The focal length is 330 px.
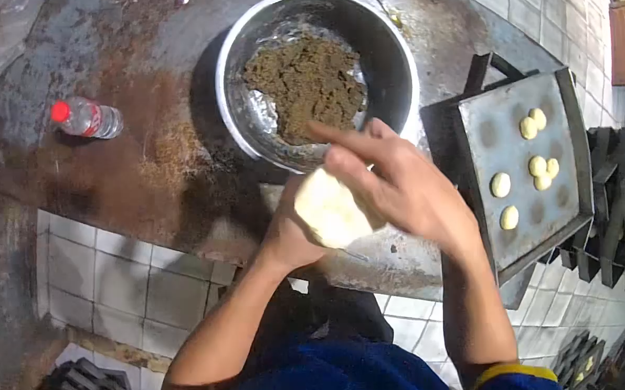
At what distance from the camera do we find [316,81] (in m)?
0.60

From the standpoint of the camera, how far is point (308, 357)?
38.6 cm

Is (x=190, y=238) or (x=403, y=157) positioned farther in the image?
(x=190, y=238)

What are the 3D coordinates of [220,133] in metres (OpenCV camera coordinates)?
(-0.185, -0.125, 0.637)

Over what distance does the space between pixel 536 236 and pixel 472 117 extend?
397 millimetres

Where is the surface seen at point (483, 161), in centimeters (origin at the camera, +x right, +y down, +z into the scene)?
(39.2, -7.9, 67.4)

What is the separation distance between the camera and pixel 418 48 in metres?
0.68

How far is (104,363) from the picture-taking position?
138.6 cm

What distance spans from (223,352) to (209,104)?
1.552 ft

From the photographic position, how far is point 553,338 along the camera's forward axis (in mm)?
2044

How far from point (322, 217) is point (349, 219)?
1.03 inches

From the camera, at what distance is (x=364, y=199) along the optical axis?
28.5 cm

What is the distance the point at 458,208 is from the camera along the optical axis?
282 millimetres

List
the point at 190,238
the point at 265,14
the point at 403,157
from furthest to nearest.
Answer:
the point at 190,238
the point at 265,14
the point at 403,157

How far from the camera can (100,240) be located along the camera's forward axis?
1.28 m

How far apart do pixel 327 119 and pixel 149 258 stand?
3.755 ft

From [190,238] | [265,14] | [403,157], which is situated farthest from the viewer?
[190,238]

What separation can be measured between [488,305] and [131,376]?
1.90m

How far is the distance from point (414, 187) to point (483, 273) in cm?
12.1

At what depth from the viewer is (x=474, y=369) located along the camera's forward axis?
31.9cm

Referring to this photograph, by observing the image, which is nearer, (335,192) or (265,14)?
(335,192)

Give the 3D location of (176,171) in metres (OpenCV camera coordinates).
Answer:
(-0.274, -0.050, 0.620)
